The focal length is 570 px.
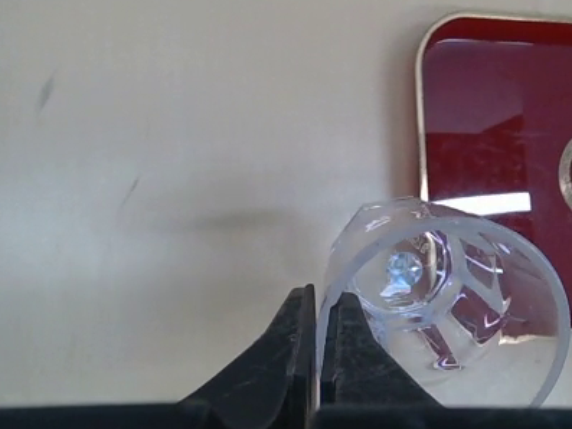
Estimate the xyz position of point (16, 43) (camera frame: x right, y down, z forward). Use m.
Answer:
(-0.115, -0.073, 0.258)

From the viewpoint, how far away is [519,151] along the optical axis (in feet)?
0.97

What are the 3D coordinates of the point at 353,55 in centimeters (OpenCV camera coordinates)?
(3.4, -8.0, 28.4)

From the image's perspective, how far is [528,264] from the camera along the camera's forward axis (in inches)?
7.05

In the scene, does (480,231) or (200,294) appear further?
(200,294)

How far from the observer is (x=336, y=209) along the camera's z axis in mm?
281

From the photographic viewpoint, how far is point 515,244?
0.18m

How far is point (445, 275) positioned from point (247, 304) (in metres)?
0.12

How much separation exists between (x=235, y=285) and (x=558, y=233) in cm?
18.0

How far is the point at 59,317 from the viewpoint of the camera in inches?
10.17

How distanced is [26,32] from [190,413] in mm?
261

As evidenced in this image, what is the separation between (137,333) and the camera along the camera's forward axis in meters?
0.26

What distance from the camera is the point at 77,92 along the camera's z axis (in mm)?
262

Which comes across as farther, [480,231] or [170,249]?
[170,249]

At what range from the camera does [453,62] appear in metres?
0.29

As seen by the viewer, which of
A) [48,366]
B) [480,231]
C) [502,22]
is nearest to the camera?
[480,231]

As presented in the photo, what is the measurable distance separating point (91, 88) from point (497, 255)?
0.19 metres

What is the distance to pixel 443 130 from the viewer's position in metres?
0.29

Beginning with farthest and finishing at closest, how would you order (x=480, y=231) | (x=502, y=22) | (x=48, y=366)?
(x=502, y=22) > (x=48, y=366) > (x=480, y=231)

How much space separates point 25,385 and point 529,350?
211 mm

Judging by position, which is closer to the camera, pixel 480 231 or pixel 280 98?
pixel 480 231

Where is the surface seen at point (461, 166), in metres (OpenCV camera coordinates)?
(0.093, -0.025, 0.291)

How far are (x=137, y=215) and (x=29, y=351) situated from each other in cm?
7.5
